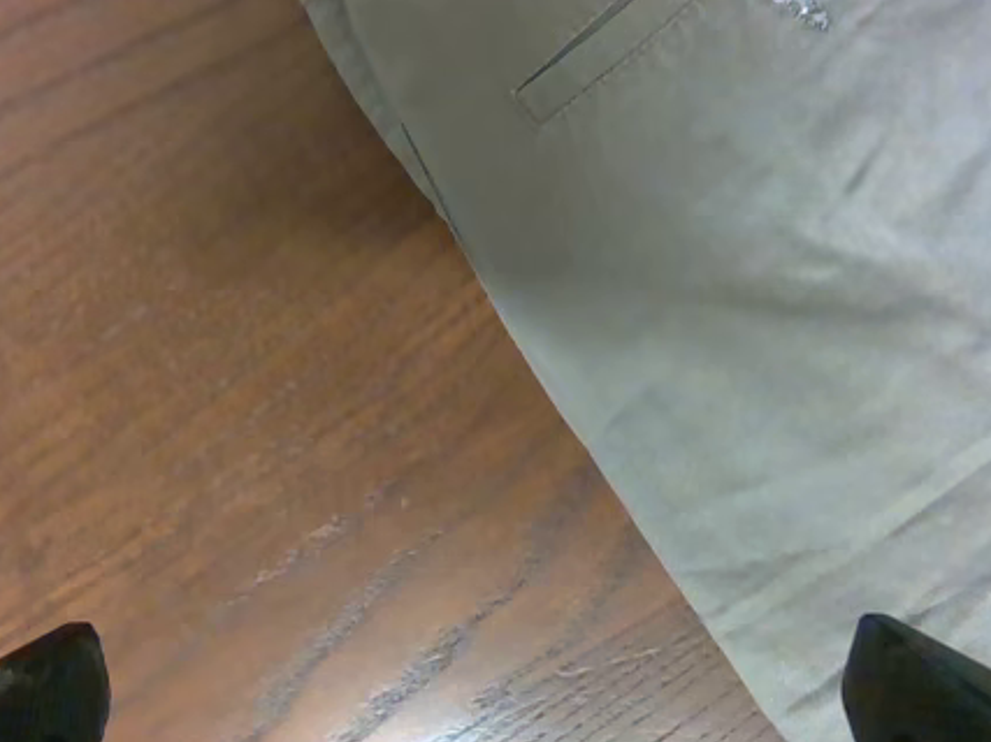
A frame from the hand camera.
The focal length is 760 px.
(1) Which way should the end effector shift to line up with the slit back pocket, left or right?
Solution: Right.
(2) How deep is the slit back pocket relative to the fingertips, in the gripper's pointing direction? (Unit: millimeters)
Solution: ~138 millimetres.
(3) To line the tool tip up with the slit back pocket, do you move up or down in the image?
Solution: Up.
